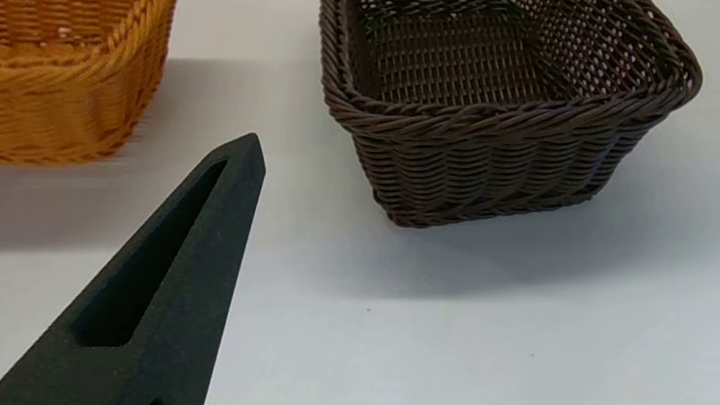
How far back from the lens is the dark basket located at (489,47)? Looks like 488 mm.
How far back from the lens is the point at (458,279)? Looks like 330 mm.
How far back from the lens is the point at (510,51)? Looks like 481 mm.
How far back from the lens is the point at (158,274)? Looks like 95 mm.
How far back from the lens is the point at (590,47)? Looks like 392 mm.
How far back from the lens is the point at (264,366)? Looks like 306 mm.
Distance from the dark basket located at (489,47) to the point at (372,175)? Around 217 mm, point to point.
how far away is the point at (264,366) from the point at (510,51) I'd say 310 mm.
